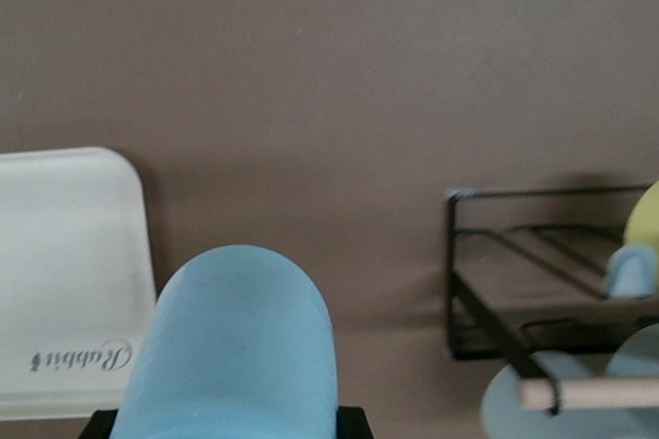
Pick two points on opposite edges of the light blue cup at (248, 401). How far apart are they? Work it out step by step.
Actual size ~ 5.5 cm
Endpoints: (124, 401), (337, 401)
Apparent size = 337 - 124 = 213 px
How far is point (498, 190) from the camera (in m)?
0.401
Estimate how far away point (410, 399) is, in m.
0.444
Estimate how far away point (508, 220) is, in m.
0.404
